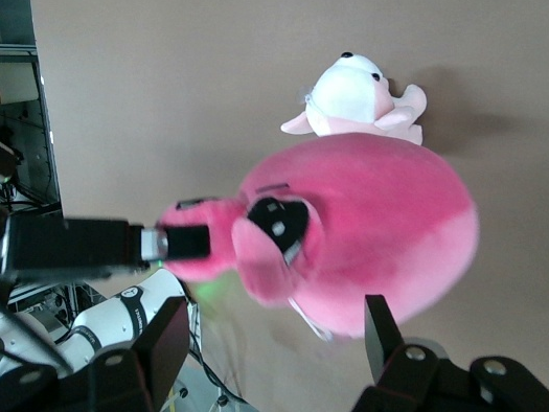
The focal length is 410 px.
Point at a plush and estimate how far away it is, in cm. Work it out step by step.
Location: (338, 219)
Endpoints: (288, 148), (356, 336)
Size in the image = √((356 - 288)² + (336 - 148)²) = 200 px
Actual size ≈ 14.4 cm
Depth = focal length × actual size / size in the image = 410 × 14.4 / 200 = 29.5 cm
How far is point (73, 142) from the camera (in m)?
1.30
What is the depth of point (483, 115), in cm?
52.3
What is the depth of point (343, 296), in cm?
26.4
